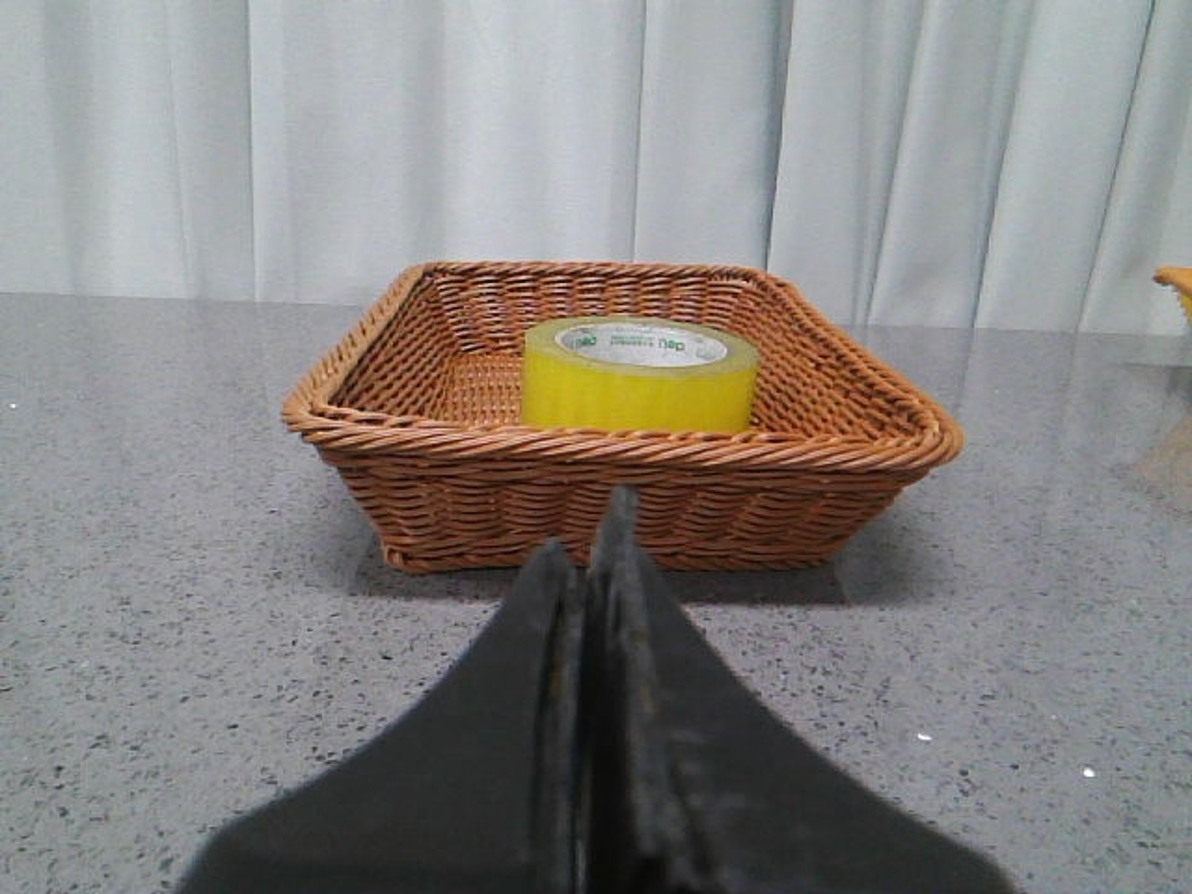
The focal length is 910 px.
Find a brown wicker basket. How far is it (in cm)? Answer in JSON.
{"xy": [758, 501], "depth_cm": 31.9}
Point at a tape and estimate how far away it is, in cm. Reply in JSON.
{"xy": [615, 373], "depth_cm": 38.2}
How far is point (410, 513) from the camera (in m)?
0.323
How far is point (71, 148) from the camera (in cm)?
73.7
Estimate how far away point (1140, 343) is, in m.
0.785
